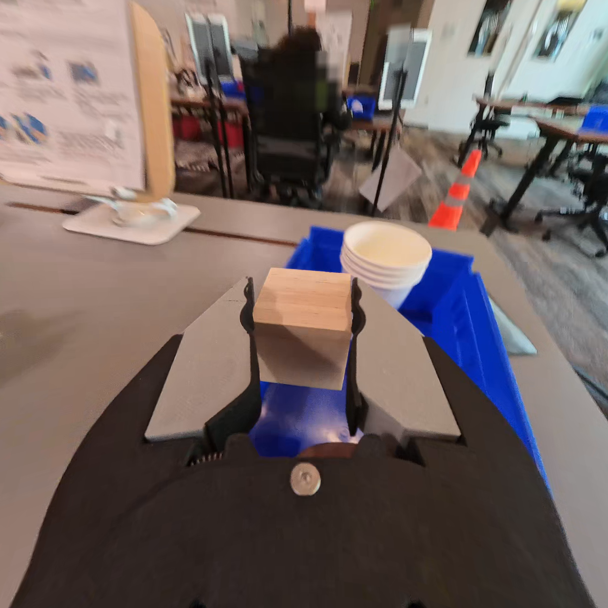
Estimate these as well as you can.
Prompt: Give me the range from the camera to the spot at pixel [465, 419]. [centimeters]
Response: around 6.5 centimeters

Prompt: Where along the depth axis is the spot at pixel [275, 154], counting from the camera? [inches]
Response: around 67.3 inches

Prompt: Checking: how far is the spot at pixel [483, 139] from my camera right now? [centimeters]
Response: around 407.3 centimeters

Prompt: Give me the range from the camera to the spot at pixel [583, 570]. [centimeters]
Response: around 19.4 centimeters

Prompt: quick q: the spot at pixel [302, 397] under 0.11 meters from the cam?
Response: no

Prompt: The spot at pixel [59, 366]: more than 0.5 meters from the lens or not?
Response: no

